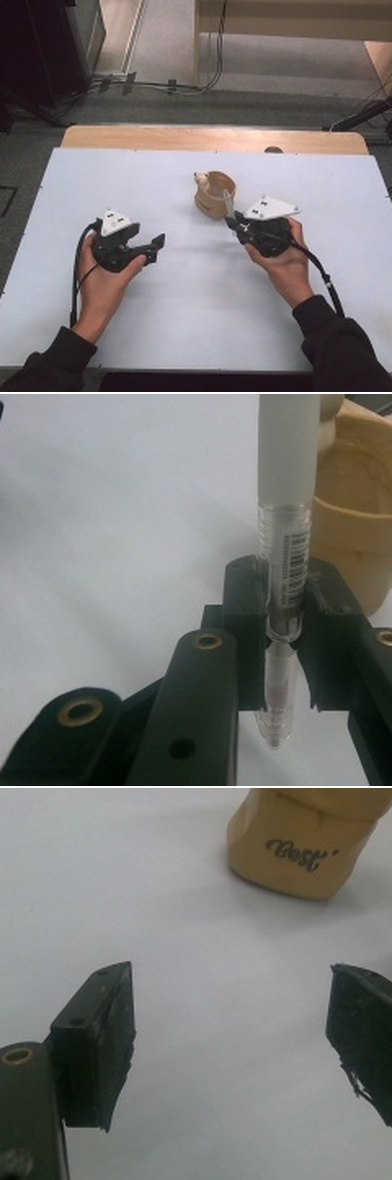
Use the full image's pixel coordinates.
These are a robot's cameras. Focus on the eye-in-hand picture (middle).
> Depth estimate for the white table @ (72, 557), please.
8.3 inches
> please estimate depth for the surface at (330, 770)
5.3 inches
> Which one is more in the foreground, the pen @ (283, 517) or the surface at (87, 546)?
The pen @ (283, 517)
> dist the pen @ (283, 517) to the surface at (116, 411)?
11.3 inches
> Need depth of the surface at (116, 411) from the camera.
12.5 inches
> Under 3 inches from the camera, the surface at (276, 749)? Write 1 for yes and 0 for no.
0
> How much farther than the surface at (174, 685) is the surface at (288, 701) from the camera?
1.7 inches
